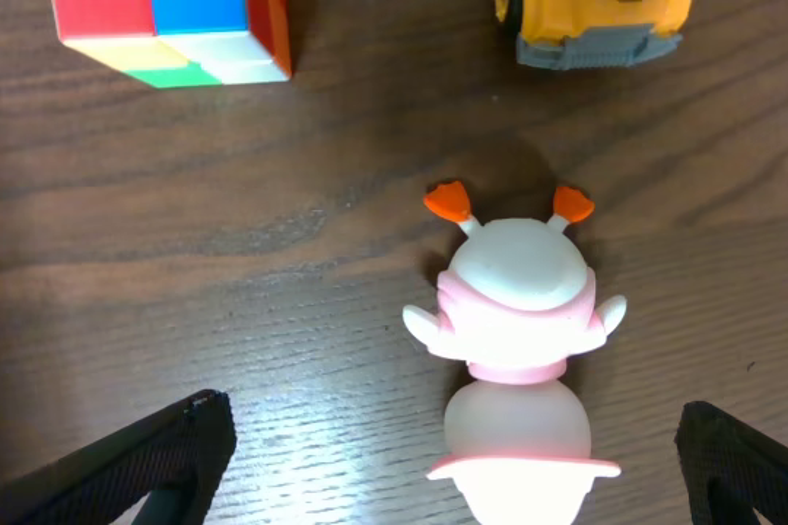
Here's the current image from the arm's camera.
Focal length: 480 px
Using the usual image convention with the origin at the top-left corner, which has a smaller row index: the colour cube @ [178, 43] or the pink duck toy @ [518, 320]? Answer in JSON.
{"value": "the colour cube"}

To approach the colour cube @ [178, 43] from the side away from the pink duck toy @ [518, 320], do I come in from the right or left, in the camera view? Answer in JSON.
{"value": "left"}

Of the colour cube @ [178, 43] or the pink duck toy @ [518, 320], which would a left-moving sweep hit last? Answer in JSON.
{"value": "the colour cube"}

